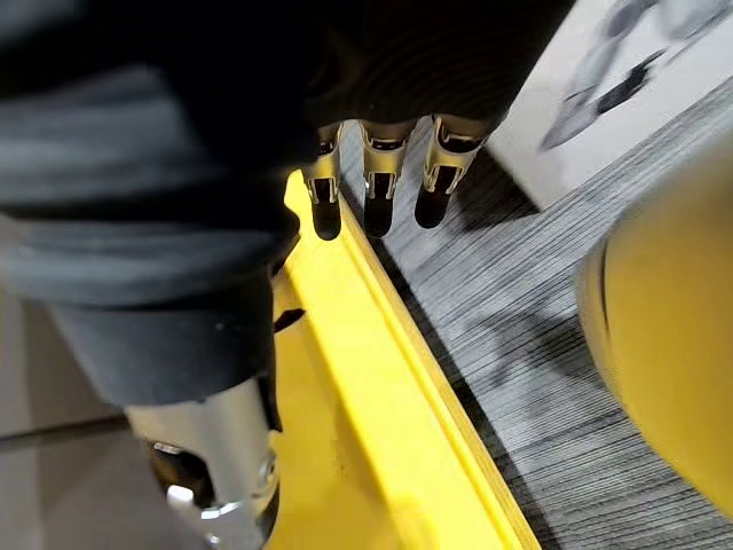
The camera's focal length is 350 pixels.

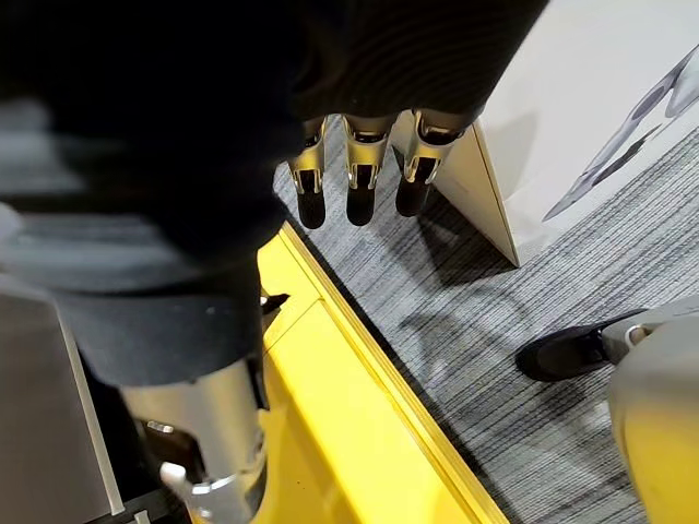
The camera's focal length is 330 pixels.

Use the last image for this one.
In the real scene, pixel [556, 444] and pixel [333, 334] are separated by 38.2 cm, point to point.
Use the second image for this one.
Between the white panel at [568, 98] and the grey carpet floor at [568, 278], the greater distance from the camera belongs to the grey carpet floor.
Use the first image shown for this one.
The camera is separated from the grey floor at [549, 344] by 53.1 cm.
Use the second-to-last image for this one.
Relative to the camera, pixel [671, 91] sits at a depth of 41.8 cm.
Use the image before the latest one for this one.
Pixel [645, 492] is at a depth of 44.4 cm.
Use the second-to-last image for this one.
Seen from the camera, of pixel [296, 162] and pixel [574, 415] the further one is pixel [574, 415].
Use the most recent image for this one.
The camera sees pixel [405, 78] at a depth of 6.3 cm.
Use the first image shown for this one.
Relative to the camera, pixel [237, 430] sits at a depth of 7.7 cm.
